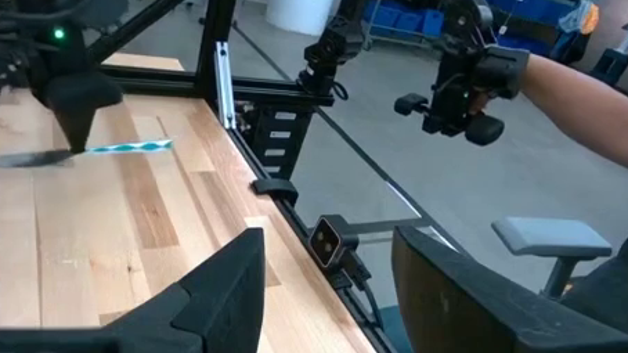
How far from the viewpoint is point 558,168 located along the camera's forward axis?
370.3 cm

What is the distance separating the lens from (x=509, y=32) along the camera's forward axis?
514.9cm

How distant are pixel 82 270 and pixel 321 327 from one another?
9.08 inches

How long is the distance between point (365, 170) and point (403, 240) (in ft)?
8.51

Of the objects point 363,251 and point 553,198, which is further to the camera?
point 553,198

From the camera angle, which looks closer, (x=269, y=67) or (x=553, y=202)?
(x=553, y=202)

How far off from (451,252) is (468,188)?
9.597 ft

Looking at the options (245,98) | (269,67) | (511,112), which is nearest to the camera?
(245,98)

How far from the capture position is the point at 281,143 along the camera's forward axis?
0.93 m

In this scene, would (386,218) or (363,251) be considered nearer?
(363,251)

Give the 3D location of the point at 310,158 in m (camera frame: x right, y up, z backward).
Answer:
(-0.024, 0.105, -2.611)

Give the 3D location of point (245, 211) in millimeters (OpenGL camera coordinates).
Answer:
(-86, -43, -556)

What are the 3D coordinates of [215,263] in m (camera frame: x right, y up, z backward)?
(-0.019, -0.016, -0.083)

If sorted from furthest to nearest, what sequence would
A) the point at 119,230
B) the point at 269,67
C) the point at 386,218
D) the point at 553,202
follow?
the point at 269,67 → the point at 553,202 → the point at 386,218 → the point at 119,230

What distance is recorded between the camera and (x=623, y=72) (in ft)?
15.08

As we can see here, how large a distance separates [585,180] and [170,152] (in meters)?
3.84

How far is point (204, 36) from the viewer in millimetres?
742

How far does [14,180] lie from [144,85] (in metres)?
0.31

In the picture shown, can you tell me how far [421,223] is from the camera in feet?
7.73

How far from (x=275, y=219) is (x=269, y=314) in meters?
0.15

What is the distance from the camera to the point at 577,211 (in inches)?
121.18

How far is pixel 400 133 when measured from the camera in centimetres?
334.2

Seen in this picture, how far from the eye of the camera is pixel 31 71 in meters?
0.42
